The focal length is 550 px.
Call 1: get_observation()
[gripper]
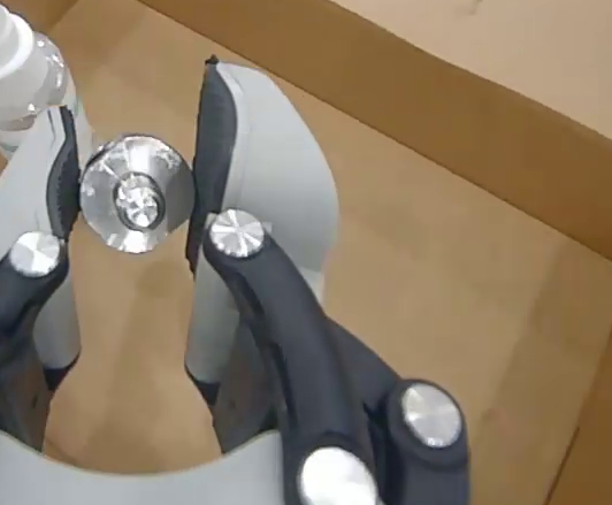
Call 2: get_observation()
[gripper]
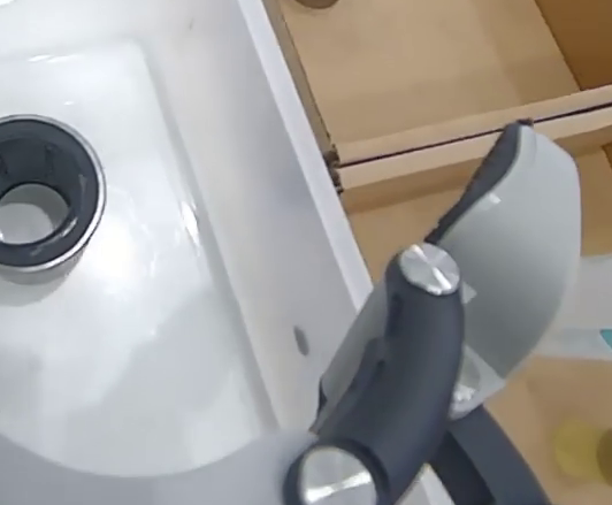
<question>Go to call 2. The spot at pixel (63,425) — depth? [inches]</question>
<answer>8.7</answer>
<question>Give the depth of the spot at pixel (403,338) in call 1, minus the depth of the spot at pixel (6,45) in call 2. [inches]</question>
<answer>2.2</answer>
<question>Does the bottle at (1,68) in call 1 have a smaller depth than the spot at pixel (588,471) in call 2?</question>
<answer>Yes</answer>
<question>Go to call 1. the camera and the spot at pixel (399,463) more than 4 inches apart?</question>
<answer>No</answer>
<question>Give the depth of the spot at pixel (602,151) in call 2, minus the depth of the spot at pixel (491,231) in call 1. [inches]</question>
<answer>2.3</answer>
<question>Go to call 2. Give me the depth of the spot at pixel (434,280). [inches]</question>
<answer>3.8</answer>
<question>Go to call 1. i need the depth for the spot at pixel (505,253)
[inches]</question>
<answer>11.1</answer>
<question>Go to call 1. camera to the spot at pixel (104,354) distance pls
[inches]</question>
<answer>9.5</answer>
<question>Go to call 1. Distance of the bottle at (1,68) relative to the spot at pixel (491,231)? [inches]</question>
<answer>8.9</answer>
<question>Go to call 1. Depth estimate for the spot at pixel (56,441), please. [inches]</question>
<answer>9.0</answer>
